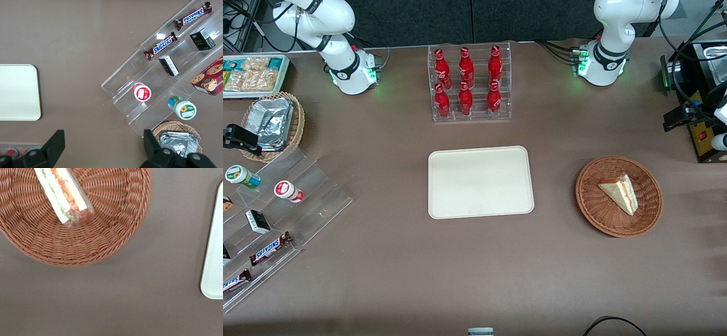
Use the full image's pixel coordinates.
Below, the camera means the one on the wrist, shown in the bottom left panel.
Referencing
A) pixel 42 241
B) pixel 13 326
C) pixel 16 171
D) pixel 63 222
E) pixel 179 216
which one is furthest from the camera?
pixel 13 326

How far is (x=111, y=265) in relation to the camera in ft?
2.048

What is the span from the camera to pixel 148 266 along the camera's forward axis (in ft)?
2.078

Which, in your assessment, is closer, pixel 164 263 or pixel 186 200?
pixel 186 200

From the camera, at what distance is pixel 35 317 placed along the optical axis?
646 millimetres

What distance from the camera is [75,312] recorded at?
65.2cm

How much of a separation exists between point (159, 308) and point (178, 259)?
0.394 ft

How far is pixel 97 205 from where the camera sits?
1.852 feet

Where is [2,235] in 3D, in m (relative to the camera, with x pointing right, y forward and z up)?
(-0.225, 0.578, 0.035)

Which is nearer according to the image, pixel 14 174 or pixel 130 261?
pixel 14 174

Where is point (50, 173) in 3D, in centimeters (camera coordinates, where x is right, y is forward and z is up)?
(-10.3, 48.1, 13.2)

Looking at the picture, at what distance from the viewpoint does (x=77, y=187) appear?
46.7 cm

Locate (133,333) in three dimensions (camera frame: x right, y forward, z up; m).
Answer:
(0.049, 0.684, -0.188)

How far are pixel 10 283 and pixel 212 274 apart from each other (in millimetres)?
436

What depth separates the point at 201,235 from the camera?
2.043 feet

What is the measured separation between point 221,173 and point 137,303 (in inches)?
12.36

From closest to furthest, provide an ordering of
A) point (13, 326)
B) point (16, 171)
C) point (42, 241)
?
point (16, 171), point (42, 241), point (13, 326)

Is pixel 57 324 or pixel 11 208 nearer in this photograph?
pixel 11 208

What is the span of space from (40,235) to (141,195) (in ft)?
0.690

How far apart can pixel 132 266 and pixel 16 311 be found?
279mm

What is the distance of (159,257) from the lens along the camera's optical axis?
63.0cm

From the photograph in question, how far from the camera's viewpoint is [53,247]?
1.866ft

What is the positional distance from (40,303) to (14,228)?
7.48 inches
